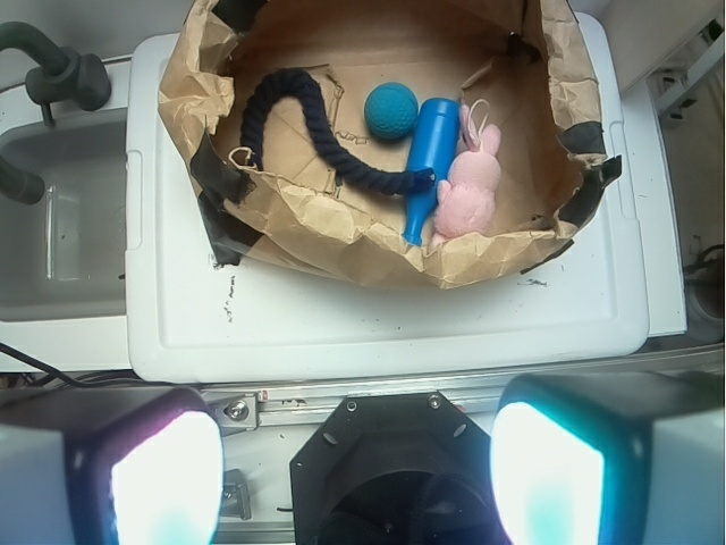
**How far from the camera would you say the spot at pixel x=354, y=349 is? Tell me briefly.**
That's 30.2 cm.

**Compare the depth of the spot at pixel x=334, y=209 and the spot at pixel x=172, y=239. Which is farther? Tell me briefly.**
Probably the spot at pixel x=172, y=239.

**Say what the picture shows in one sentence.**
The picture shows a robot gripper's view of a brown paper bag holding a few small toy-like items on a white plastic lid beside a grey sink.

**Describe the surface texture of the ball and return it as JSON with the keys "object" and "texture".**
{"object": "ball", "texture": "dimpled"}

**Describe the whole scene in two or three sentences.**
An open, crumpled brown paper bag with patches of black tape sits on a white plastic lid, holding a dark blue rope, a teal ball, a blue bottle-shaped object and a pink plush bunny. A grey sink and faucet are on the left. At the bottom, parts of a gripper with two brightly glowing pads reach into view.

**Check the photo: how much farther is the spot at pixel x=354, y=49 than the crumpled brown paper basket @ x=340, y=234? Tell me briefly.**
Around 12.1 cm deeper.

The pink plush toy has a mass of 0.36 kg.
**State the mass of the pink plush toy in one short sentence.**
The pink plush toy has a mass of 0.36 kg.

**How far from the spot at pixel x=334, y=209 is the crumpled brown paper basket @ x=340, y=234? Tell me briefly.**
roughly 1.4 cm

